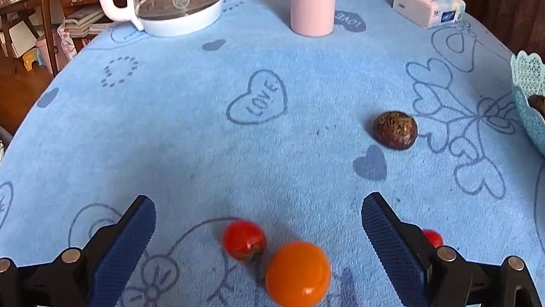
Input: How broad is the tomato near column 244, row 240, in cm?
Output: It's about 2.8 cm across.
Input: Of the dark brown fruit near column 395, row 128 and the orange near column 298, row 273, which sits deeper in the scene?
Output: The dark brown fruit, it's more distant.
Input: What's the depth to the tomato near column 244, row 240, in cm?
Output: Depth: 15.6 cm.
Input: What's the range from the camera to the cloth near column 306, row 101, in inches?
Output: About 10.7 in from the camera.
